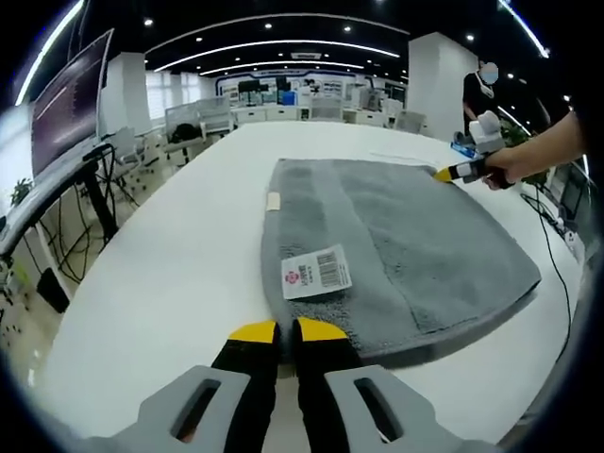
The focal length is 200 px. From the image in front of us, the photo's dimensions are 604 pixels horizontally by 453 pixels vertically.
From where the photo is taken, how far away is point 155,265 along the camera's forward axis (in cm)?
16.2

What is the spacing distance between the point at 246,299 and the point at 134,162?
3.009 m

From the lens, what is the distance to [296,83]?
4.700 meters

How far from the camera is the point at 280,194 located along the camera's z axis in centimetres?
26.0

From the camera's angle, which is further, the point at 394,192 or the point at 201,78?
the point at 201,78

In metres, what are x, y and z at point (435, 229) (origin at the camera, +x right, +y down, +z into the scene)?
(0.163, 0.000, 0.193)

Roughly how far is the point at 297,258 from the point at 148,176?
3476 millimetres

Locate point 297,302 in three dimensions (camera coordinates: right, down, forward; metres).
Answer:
(0.001, 0.049, 0.129)

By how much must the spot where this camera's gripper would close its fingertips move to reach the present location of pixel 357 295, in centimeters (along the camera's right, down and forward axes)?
(4.5, -0.4, 0.6)

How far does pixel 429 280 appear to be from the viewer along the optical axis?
0.454 ft

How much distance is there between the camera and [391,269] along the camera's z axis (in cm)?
15.1

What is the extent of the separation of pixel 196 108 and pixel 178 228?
2723 mm

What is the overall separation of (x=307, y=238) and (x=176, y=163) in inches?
138.36

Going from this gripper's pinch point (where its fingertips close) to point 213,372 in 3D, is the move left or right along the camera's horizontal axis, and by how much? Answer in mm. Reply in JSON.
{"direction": "left", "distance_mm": 28}

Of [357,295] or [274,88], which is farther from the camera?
[274,88]

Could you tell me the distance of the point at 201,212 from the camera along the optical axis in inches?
9.28

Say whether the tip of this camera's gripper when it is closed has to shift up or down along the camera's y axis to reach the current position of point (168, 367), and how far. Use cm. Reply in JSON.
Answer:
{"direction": "down", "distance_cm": 4.2}

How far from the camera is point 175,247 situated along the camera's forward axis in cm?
18.4

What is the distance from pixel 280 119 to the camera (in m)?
2.352

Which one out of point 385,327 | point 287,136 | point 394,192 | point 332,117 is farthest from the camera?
point 332,117

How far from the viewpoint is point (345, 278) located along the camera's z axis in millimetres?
131

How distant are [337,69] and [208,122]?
495.1 centimetres

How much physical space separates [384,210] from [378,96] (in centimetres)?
365.5

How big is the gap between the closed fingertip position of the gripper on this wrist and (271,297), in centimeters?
1.9

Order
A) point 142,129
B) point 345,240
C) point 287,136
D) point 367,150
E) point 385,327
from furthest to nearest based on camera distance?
1. point 142,129
2. point 287,136
3. point 367,150
4. point 345,240
5. point 385,327

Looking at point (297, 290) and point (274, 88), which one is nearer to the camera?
point (297, 290)

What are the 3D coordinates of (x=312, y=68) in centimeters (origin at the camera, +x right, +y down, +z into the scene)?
(51.6, -495.1, 466.5)
